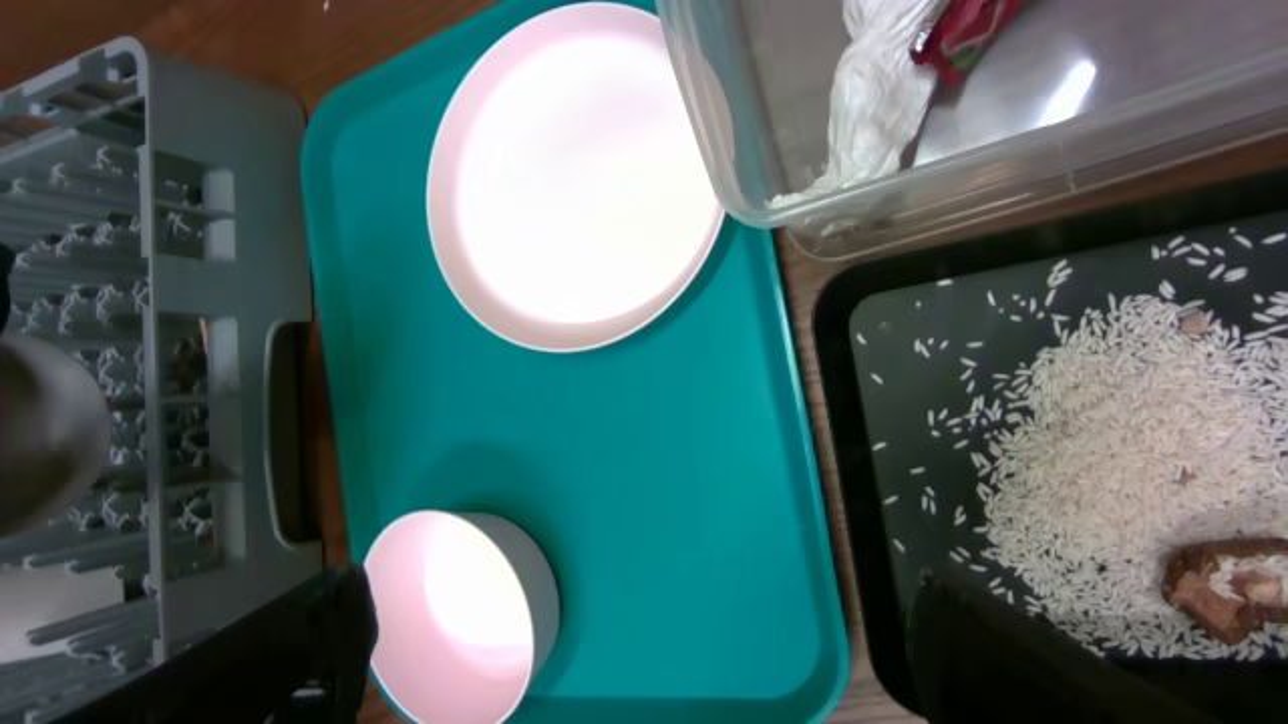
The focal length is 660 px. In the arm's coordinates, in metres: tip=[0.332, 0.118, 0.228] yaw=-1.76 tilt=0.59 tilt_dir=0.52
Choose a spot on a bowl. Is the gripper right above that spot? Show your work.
Bowl: at (457, 570)
Where the gripper would land: (836, 436)
Error right in the picture ~ -0.216 m
Error up in the picture ~ -0.090 m
Picture right, in the arm's axes = (cos(yaw), sin(yaw)) = (cos(-1.76), sin(-1.76)) = (-0.188, -0.982)
Picture up, in the arm's axes = (-sin(yaw), cos(yaw)) = (0.982, -0.188)
Move = error right * picture right + error up * picture up = -0.216 * (-0.188, -0.982) + (-0.090) * (0.982, -0.188) = (-0.048, 0.229) m
Target = tip + move = (0.332, 0.118) + (-0.048, 0.229) = (0.284, 0.347) m
Distance to move = sqrt((-0.048)**2 + 0.229**2) = 0.234 m
Lined up (within 0.02 m)? 0.234 >= 0.02, so no
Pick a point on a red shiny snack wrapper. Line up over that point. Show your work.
Red shiny snack wrapper: at (946, 47)
Where the gripper would land: (836, 436)
Error right in the picture ~ 0.047 m
Error up in the picture ~ 0.161 m
Picture right, in the arm's axes = (cos(yaw), sin(yaw)) = (cos(-1.76), sin(-1.76)) = (-0.188, -0.982)
Picture up, in the arm's axes = (-sin(yaw), cos(yaw)) = (0.982, -0.188)
Move = error right * picture right + error up * picture up = 0.047 * (-0.188, -0.982) + 0.161 * (0.982, -0.188) = (0.149, -0.076) m
Target = tip + move = (0.332, 0.118) + (0.149, -0.076) = (0.481, 0.042) m
Distance to move = sqrt(0.149**2 + (-0.076)**2) = 0.167 m
Already lined up (within 0.02 m)? 0.167 >= 0.02, so no
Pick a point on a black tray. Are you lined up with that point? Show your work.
Black tray: at (1228, 686)
Where the gripper would land: (836, 436)
Error right in the picture ~ 0.144 m
Error up in the picture ~ -0.087 m
Picture right, in the arm's axes = (cos(yaw), sin(yaw)) = (cos(-1.76), sin(-1.76)) = (-0.188, -0.982)
Picture up, in the arm's axes = (-sin(yaw), cos(yaw)) = (0.982, -0.188)
Move = error right * picture right + error up * picture up = 0.144 * (-0.188, -0.982) + (-0.087) * (0.982, -0.188) = (-0.113, -0.125) m
Target = tip + move = (0.332, 0.118) + (-0.113, -0.125) = (0.219, -0.007) m
Distance to move = sqrt((-0.113)**2 + (-0.125)**2) = 0.169 m
Lined up (within 0.02 m)? 0.169 >= 0.02, so no
